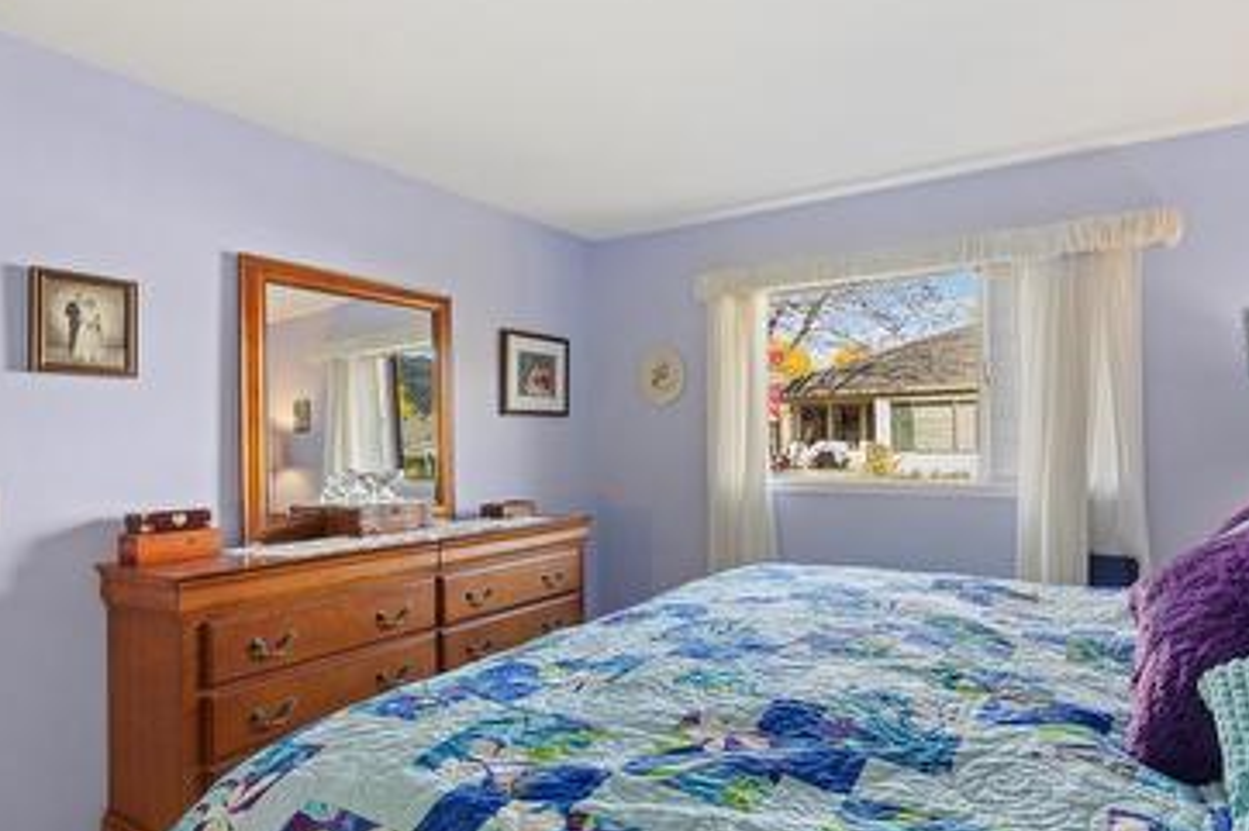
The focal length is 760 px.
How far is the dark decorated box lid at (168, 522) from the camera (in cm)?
239.3
